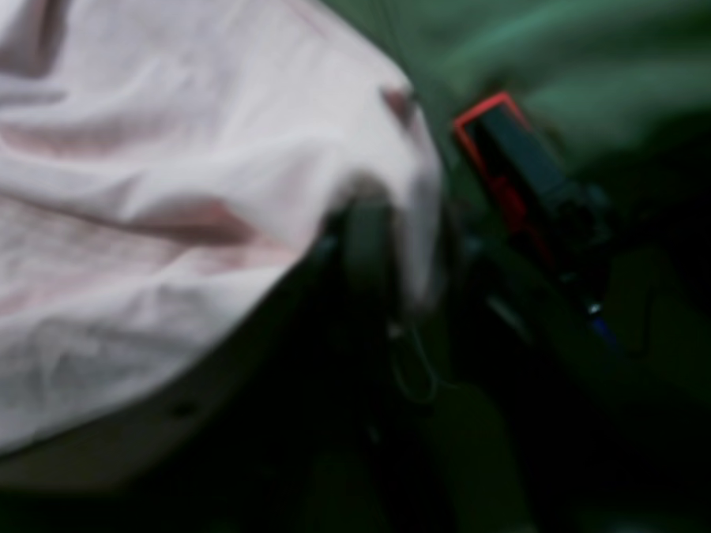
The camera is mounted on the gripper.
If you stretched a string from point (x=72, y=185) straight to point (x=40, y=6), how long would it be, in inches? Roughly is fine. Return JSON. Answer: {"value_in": 4}
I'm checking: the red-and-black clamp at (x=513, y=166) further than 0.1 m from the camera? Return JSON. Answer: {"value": true}
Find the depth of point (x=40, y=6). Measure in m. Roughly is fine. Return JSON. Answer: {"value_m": 0.24}
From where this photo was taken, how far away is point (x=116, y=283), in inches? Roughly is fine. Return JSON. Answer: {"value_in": 8}
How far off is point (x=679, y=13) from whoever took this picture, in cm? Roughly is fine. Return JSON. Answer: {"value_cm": 16}
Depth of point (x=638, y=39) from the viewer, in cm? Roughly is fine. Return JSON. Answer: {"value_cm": 17}
